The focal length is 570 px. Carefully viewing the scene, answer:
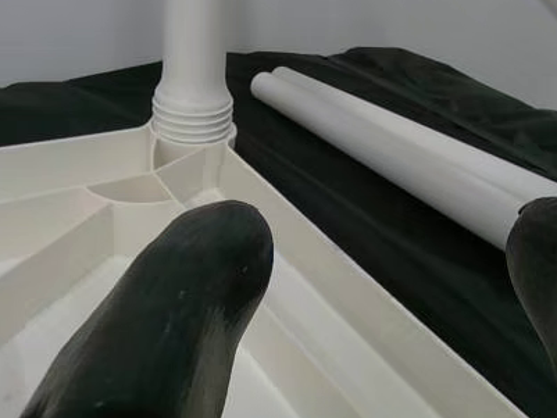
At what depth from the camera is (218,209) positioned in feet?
0.314

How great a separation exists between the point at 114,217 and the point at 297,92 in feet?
0.663

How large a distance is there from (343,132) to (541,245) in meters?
0.352

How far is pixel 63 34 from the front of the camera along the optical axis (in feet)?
1.573

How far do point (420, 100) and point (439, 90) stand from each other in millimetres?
53

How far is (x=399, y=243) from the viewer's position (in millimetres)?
364

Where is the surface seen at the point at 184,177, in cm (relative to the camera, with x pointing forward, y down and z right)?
(37.3, -2.1, -6.0)

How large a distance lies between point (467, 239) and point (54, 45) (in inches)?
14.31

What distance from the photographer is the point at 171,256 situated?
77 millimetres

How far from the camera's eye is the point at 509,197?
333mm

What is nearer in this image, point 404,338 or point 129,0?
point 404,338

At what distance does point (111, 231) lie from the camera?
345mm

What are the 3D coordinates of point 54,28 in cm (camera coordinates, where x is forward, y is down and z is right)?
(47.4, -14.7, -18.1)

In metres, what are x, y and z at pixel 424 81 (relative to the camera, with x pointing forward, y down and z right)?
(0.677, -0.158, 0.179)

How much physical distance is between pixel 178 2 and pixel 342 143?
0.164 m

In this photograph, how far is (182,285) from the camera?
7.1 centimetres

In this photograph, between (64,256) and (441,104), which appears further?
(441,104)

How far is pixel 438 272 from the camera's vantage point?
1.110 ft

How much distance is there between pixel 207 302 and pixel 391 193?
35.9 cm

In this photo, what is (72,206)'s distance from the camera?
1.092 feet
